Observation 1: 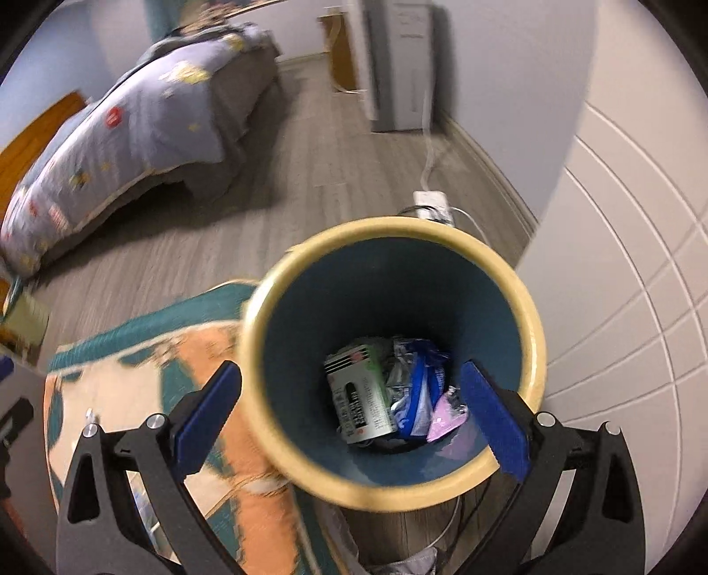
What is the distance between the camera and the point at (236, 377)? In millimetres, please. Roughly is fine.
roughly 103 mm
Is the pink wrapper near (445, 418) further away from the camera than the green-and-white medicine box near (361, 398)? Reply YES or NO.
NO
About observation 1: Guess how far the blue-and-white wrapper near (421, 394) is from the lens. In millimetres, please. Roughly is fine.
roughly 336 mm
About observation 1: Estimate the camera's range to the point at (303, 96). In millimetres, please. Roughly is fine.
roughly 1305 mm
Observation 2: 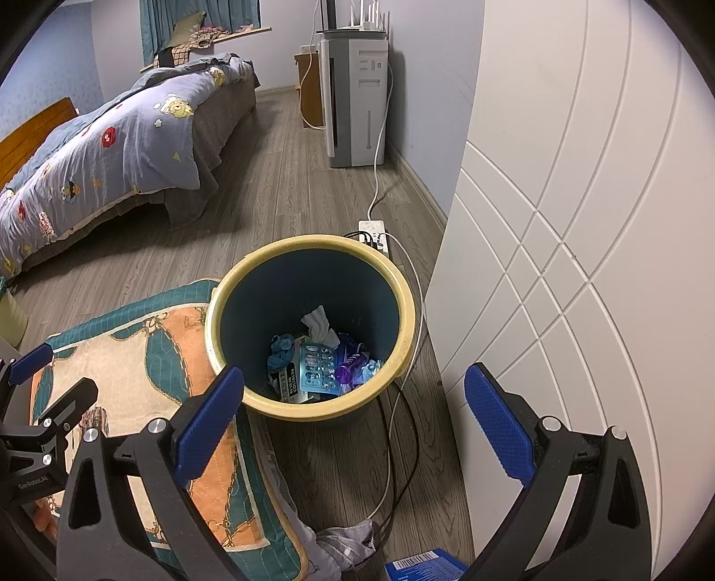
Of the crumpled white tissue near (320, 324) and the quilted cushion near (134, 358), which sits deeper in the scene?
the crumpled white tissue
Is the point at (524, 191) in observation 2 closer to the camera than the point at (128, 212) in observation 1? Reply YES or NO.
YES
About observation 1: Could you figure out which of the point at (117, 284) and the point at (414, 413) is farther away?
the point at (117, 284)
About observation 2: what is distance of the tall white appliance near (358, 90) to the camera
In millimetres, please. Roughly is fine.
roughly 828 mm
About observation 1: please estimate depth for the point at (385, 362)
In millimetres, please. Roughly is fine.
roughly 384 mm
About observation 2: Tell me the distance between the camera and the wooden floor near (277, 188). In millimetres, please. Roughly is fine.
roughly 999 mm
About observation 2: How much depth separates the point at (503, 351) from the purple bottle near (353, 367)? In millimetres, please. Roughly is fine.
roughly 162 mm
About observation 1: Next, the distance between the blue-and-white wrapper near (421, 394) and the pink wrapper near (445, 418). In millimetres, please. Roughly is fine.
roughly 50 mm
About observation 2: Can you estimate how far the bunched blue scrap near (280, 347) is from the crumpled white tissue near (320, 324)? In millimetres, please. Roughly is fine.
roughly 84 mm
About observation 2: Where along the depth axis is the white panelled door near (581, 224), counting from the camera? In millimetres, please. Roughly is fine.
roughly 158 mm
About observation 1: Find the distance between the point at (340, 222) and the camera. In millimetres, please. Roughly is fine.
roughly 658 mm
